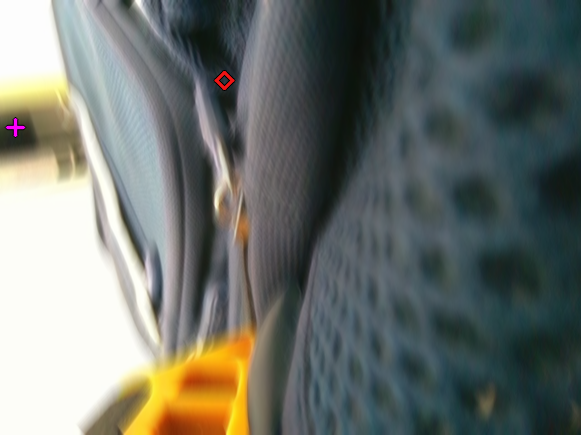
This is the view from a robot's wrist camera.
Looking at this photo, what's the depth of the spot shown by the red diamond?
Maybe 9.3 cm.

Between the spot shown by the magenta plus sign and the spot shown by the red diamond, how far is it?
About 340.9 cm, straight-line.

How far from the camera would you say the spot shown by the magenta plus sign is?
That's 271.7 cm.

